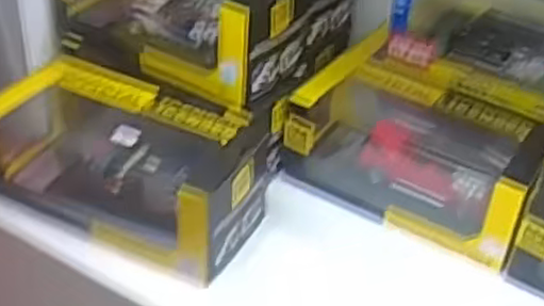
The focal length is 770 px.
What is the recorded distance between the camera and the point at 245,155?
701 mm

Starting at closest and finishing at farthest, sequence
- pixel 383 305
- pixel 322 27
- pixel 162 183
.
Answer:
1. pixel 162 183
2. pixel 383 305
3. pixel 322 27

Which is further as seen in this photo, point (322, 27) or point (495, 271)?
point (322, 27)

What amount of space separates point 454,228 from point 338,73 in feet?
0.696

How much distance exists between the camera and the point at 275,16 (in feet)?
2.410

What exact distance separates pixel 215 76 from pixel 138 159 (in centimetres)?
10.8

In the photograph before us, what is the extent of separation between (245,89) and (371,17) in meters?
0.268

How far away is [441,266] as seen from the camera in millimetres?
746

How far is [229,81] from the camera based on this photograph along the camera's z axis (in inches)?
28.63

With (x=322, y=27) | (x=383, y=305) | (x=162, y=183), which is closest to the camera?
(x=162, y=183)

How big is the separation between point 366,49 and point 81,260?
379 mm

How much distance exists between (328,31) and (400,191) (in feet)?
0.696

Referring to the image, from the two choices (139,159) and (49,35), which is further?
(49,35)

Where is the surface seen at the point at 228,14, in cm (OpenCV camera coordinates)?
(-3.9, -12.5, 69.5)

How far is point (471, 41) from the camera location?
2.676 ft

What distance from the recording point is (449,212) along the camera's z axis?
74.4 centimetres

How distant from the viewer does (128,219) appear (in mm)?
699

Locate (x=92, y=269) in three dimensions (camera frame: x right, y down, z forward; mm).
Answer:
(-164, 106, 712)

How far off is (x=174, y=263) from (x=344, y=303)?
0.199 m

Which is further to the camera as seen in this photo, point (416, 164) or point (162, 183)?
point (416, 164)

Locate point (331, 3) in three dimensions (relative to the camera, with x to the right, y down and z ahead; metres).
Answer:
(0.067, -0.167, 0.853)

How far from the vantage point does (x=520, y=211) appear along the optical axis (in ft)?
2.219

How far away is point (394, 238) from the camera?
769 millimetres
